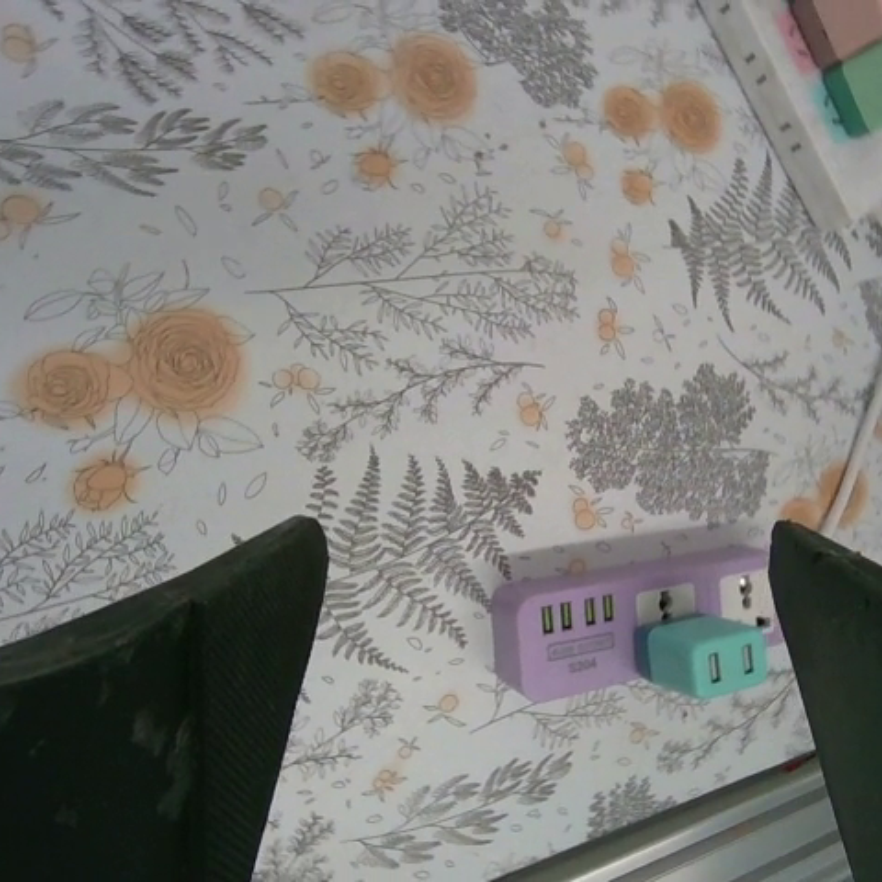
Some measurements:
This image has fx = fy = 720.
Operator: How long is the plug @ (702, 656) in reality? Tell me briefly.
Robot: That's around 6 cm.
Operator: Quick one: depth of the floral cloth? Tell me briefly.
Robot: 34 cm.
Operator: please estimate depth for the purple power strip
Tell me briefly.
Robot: The purple power strip sits about 32 cm away.
